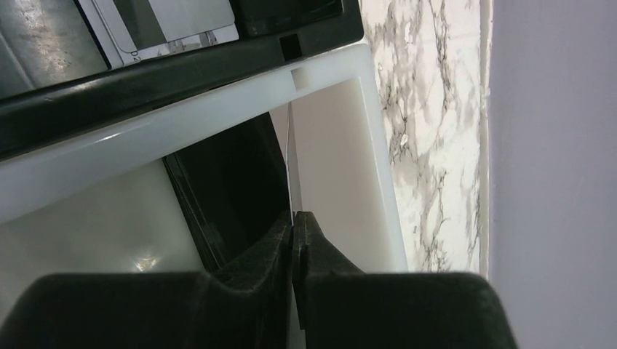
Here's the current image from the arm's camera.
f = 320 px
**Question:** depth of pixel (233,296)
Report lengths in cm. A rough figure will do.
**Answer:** 4

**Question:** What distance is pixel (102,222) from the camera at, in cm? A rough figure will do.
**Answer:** 14

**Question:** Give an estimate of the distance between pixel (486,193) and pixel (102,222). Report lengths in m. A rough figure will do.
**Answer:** 0.41

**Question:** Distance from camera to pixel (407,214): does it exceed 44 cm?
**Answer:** no

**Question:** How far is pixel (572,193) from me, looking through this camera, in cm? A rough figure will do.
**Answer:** 34

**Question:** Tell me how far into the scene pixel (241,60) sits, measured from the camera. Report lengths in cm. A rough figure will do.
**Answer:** 8

